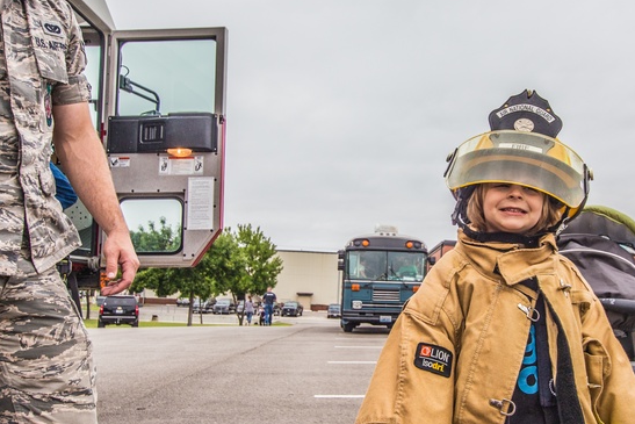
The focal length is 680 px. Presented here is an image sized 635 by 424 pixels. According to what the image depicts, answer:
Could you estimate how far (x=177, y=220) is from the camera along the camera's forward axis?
5.29 m

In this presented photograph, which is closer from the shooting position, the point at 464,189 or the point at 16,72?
the point at 16,72

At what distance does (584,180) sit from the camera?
7.11 feet

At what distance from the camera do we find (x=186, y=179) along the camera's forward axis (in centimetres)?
523

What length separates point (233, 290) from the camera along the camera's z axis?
46.4 metres

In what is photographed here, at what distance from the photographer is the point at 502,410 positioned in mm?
1785

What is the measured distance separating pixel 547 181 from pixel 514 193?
105 millimetres

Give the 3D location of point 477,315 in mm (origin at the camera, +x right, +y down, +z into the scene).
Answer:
(454, 291, 1900)

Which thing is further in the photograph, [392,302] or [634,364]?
[392,302]

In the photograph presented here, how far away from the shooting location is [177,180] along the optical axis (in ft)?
17.2

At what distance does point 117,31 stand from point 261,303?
5200cm

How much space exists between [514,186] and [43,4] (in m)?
1.53

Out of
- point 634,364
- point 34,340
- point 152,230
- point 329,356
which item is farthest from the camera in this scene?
point 329,356

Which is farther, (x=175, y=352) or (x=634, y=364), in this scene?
(x=175, y=352)

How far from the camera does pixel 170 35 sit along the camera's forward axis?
18.1ft

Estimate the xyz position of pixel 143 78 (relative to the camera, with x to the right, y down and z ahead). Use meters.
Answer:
(-1.41, -1.09, 5.52)

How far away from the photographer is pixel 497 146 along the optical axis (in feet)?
6.75

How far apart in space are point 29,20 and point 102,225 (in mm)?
641

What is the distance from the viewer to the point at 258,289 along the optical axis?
54180 mm

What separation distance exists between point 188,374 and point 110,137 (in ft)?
13.0

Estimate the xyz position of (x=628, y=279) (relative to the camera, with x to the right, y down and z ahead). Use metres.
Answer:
(1.27, 0.27, 2.71)

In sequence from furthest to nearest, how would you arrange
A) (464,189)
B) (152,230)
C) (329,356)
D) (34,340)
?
(329,356), (152,230), (464,189), (34,340)

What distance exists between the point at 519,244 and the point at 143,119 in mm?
3947
